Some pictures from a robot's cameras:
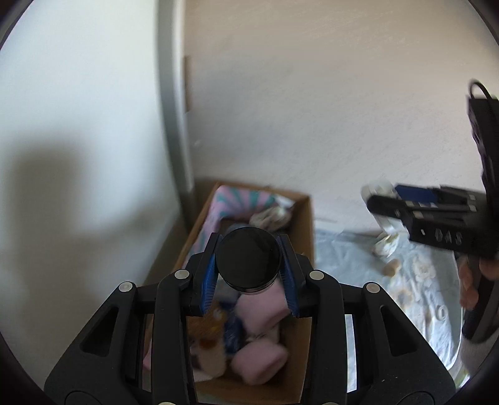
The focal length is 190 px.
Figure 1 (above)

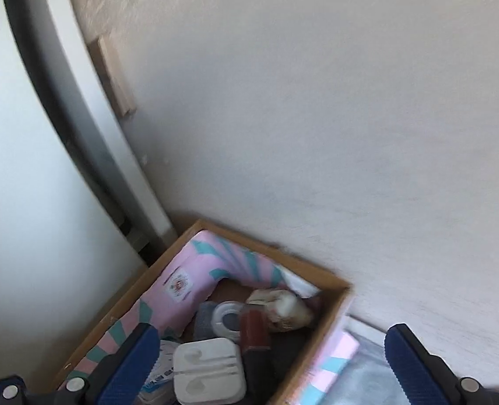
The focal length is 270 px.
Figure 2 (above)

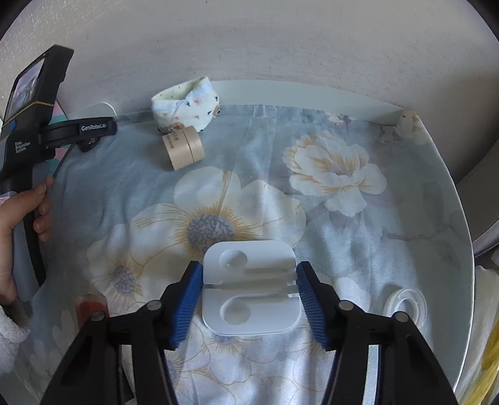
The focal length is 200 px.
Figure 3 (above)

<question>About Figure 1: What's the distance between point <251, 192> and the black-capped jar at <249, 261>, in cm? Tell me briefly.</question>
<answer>Best guess: 26.1 centimetres.</answer>
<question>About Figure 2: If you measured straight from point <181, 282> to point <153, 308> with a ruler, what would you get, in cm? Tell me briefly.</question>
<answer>Looks like 4.4 centimetres.</answer>
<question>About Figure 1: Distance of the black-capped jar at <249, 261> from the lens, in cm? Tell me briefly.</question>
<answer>About 10.2 centimetres from the camera.</answer>
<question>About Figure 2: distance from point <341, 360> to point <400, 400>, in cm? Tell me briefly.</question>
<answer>It comes to 8.1 centimetres.</answer>
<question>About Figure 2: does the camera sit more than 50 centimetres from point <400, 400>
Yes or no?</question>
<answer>No.</answer>
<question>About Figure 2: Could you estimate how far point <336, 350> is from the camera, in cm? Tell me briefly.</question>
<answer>Point <336, 350> sits about 23.4 centimetres away.</answer>
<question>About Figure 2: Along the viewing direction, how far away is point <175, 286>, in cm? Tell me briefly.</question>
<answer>Around 29.0 centimetres.</answer>
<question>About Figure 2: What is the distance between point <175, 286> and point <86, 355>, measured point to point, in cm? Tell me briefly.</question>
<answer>13.3 centimetres or so.</answer>
